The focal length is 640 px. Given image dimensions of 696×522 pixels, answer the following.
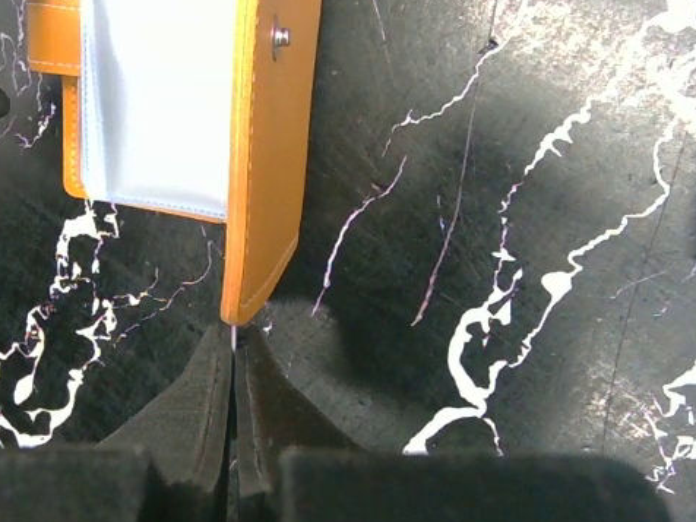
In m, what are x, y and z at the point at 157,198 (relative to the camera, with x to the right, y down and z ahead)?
(-0.056, -0.018, 0.179)

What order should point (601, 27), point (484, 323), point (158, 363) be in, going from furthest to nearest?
point (158, 363) > point (484, 323) > point (601, 27)

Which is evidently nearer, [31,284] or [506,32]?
[506,32]

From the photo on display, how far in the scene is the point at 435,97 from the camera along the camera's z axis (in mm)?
174

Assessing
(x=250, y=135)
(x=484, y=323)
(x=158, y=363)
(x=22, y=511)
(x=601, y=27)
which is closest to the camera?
(x=22, y=511)

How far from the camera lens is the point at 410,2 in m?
0.17

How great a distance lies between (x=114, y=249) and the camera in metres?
0.20

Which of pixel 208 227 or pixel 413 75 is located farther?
pixel 208 227

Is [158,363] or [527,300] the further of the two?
[158,363]

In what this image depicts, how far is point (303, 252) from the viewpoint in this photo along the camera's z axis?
191 mm

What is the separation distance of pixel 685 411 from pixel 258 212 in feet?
0.40

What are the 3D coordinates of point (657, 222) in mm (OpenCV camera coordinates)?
(75, -9, 169)

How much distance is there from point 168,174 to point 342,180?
0.164 ft

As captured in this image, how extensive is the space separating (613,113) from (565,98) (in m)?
0.01

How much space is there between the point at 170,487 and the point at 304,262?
15.2cm

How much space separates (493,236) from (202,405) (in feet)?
0.36

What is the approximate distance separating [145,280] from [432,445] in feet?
0.34

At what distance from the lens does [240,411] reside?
0.305ft

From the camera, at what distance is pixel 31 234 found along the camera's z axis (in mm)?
212

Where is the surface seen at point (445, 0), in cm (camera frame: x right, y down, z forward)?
(2.4, -6.7, 16.8)

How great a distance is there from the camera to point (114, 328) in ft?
0.69

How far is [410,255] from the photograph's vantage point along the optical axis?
184mm

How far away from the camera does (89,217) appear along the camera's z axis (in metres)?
0.20
